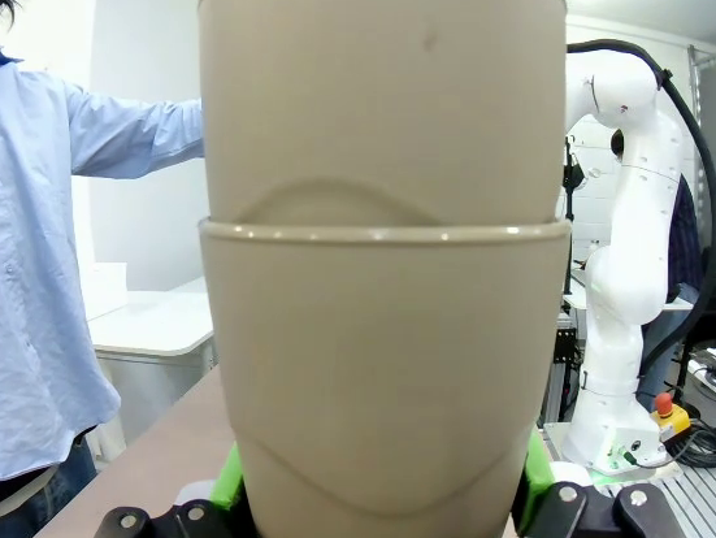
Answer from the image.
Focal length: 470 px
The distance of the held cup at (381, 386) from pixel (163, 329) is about 1263 millimeters.
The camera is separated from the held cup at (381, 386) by 71 millimeters.
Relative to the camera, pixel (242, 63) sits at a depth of 67 millimeters.
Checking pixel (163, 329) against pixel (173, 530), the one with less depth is pixel (173, 530).
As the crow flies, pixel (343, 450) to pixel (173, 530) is 48 millimeters.
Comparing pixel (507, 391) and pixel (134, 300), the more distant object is pixel (134, 300).
